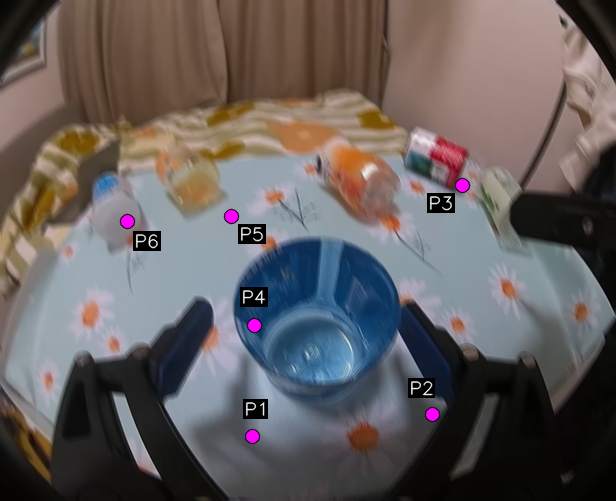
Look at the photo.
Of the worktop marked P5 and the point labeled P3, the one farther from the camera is the point labeled P3.
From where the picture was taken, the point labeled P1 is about 10.4 cm away.
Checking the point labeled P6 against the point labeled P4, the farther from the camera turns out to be the point labeled P6.
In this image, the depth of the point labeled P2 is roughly 10.9 cm.
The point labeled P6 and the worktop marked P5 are 12.3 cm apart.
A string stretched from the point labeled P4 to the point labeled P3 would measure 35.9 cm.
